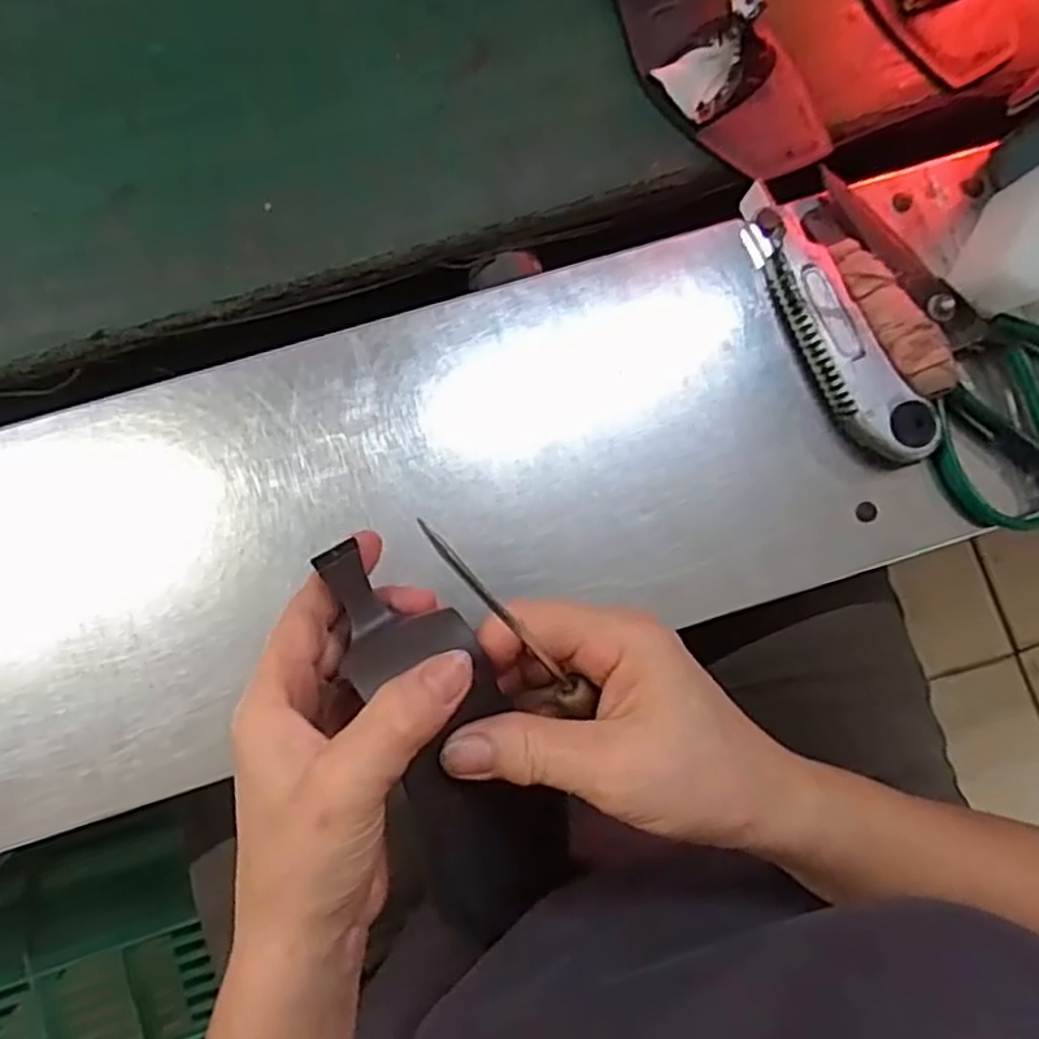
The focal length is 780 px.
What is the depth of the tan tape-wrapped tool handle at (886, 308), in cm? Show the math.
Opposite edges: (847, 239), (947, 392)
Physical size across the line of sight ≈ 9.2 cm
Size in the image = √((947 − 847)² + (392 − 239)²) = 183 px
Distance from the camera = focal length × physical size / size in the image = 780 × 9.2 / 183 = 39.2 cm
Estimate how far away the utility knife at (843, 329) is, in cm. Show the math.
Opposite edges: (744, 195), (916, 463)
Physical size across the line of sight ≈ 16.2 cm
Size in the image = √((916 − 744)² + (463 − 195)²) = 318 px
Distance from the camera = focal length × physical size / size in the image = 780 × 16.2 / 318 = 39.7 cm
